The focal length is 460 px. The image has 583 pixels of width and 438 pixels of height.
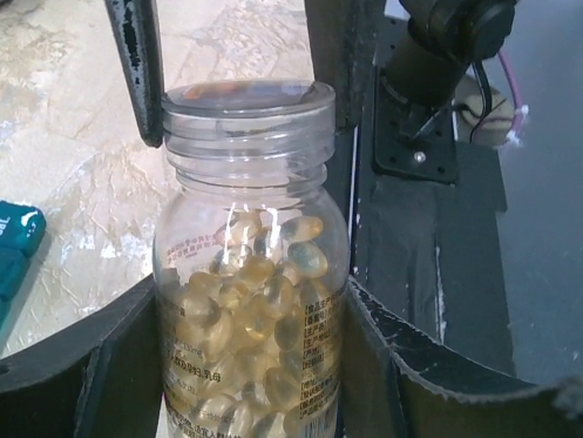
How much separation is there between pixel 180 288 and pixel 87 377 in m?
0.03

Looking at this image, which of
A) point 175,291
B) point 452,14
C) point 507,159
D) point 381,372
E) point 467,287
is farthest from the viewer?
point 507,159

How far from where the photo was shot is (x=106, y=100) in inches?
14.07

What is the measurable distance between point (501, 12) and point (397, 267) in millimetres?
181

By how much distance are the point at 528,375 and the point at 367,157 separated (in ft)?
0.63

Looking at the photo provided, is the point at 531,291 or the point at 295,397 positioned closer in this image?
the point at 295,397

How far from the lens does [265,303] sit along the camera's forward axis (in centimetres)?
10.0

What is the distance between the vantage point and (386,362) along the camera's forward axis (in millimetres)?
82

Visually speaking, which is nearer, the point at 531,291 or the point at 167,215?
the point at 167,215

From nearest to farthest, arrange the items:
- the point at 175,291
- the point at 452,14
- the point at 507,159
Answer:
the point at 175,291 < the point at 452,14 < the point at 507,159

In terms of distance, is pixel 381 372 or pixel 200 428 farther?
pixel 200 428

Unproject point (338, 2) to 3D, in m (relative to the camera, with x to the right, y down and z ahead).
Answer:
(0.009, -0.044, 0.092)

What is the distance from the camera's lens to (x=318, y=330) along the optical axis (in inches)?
4.27

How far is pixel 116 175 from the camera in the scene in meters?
0.33

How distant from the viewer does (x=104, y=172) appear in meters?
0.33

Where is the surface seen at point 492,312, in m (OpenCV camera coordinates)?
(0.138, 0.065, 0.319)

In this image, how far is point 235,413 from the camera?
4.31 inches

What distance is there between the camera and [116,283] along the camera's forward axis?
286 mm

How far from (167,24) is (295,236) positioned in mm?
384

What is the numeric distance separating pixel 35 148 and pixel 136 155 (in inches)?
2.79

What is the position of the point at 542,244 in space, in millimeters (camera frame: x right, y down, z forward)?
(195, 20, 358)

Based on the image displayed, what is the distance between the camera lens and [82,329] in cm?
9.6

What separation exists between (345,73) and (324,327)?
0.06 meters
